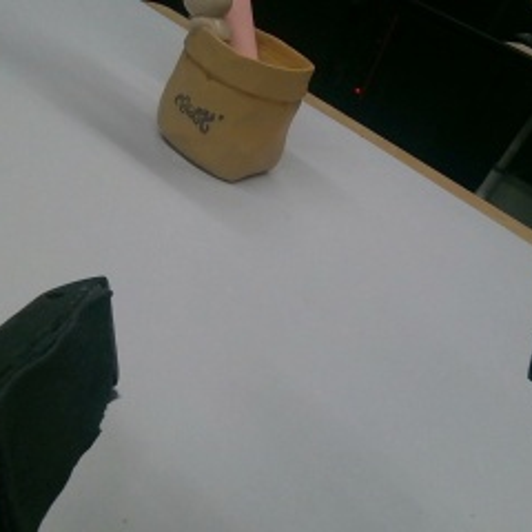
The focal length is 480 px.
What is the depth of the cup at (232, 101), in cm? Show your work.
Real size ~ 7.6 cm
Opposite edges: (171, 76), (288, 124)
Size in pixels = sqrt((288 - 171)**2 + (124 - 76)**2) = 126 px
Depth = focal length * real size / size in pixels = 480 * 7.6 / 126 = 29.0 cm
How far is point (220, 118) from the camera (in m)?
0.280
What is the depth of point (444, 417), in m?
0.209
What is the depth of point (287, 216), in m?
0.298
